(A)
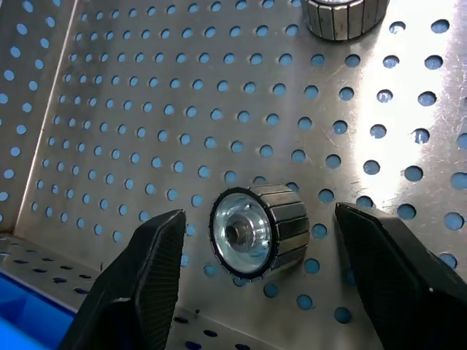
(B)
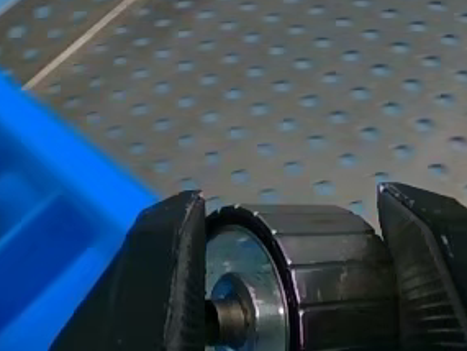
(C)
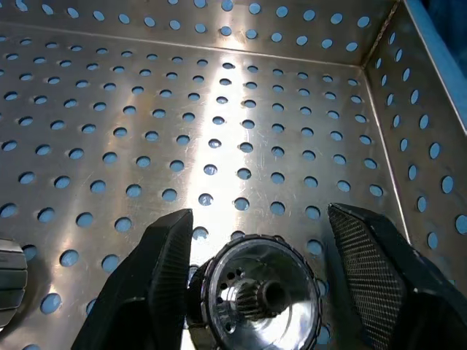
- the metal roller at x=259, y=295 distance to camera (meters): 0.08
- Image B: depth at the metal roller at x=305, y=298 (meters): 0.09
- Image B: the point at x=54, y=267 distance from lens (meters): 0.24
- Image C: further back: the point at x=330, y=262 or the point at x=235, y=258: point at x=330, y=262
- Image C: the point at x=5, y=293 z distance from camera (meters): 0.09
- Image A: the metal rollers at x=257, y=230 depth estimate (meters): 0.10
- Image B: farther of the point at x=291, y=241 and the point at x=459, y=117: point at x=459, y=117
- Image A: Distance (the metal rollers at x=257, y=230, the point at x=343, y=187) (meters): 0.04
